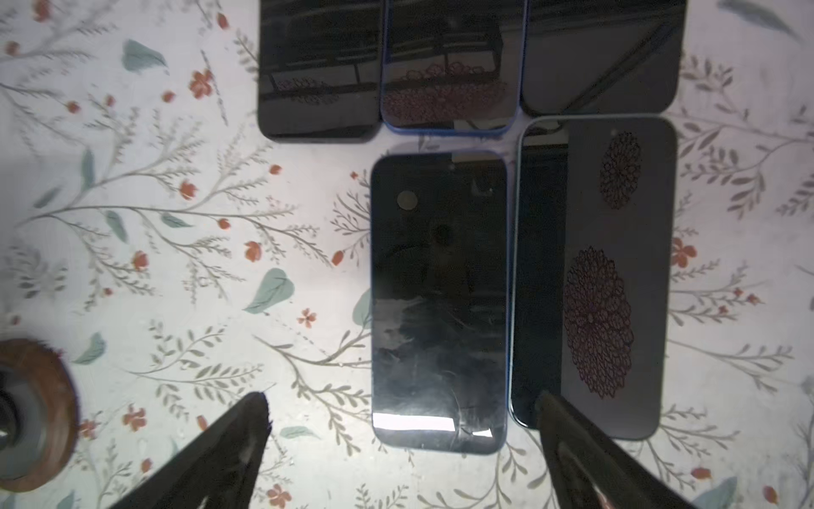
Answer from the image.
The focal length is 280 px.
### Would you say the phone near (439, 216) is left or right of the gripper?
right

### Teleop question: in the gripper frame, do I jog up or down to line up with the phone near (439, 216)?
up

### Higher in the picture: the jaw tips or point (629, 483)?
the jaw tips

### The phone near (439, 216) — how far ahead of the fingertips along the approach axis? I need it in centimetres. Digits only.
7.9

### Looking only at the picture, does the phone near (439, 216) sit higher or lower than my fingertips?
higher

